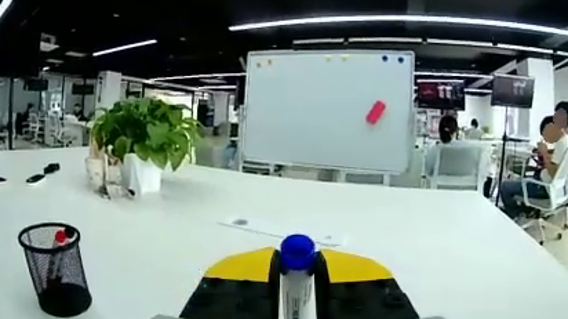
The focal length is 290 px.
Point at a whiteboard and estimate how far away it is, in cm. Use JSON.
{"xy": [309, 98], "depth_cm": 148.1}
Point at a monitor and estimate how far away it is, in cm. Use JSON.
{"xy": [510, 91], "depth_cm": 254.3}
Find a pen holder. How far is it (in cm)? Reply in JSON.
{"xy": [58, 272], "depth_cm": 21.9}
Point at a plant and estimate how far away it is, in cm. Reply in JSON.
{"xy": [149, 127], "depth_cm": 76.5}
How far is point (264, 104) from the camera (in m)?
1.571
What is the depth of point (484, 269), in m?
0.371
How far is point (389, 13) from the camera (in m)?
3.818
